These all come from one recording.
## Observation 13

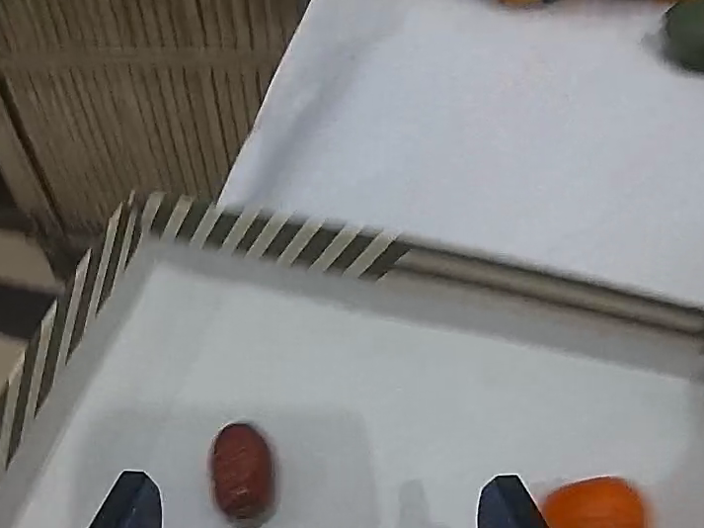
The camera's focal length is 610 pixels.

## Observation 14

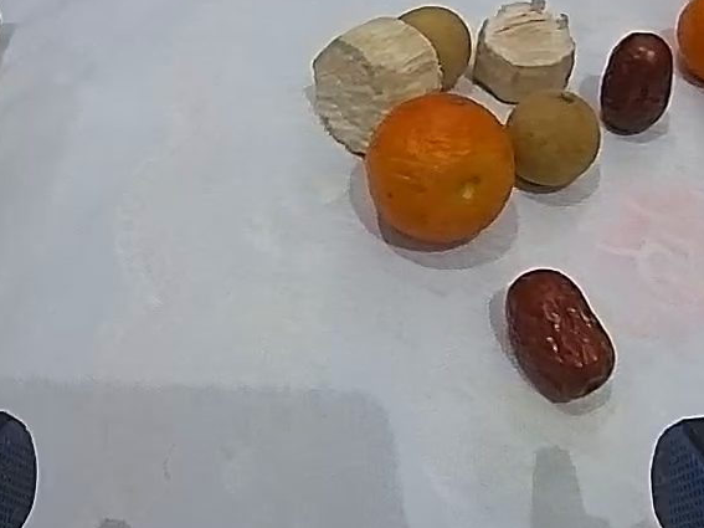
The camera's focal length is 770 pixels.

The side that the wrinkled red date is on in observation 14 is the right.
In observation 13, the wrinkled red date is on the left.
